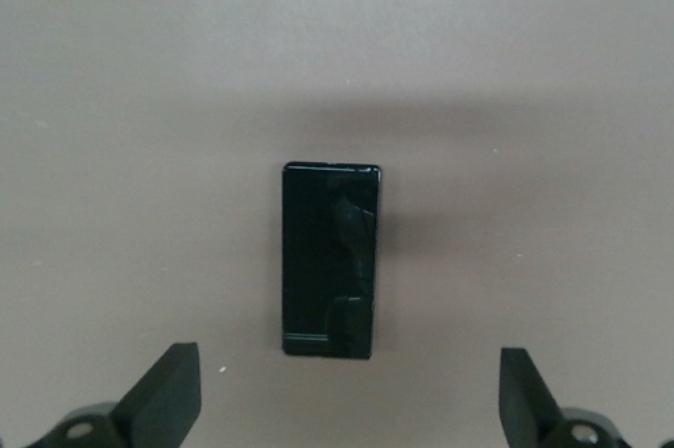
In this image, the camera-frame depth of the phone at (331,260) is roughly 38.6 centimeters.
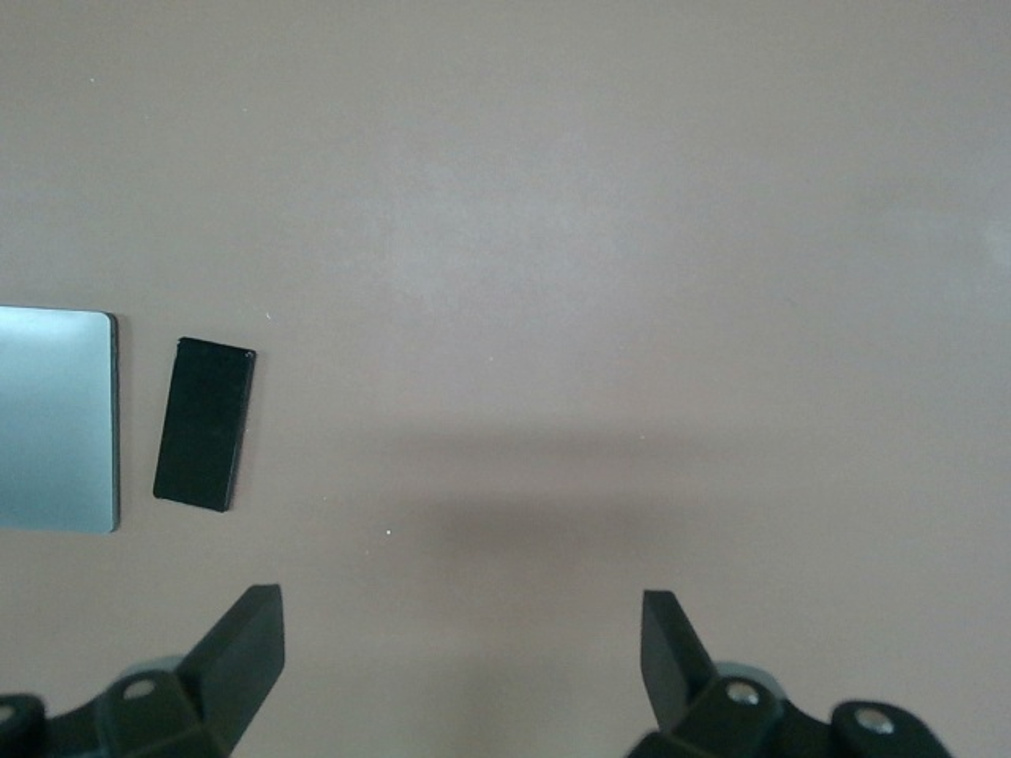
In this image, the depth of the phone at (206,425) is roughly 57.1 centimeters.
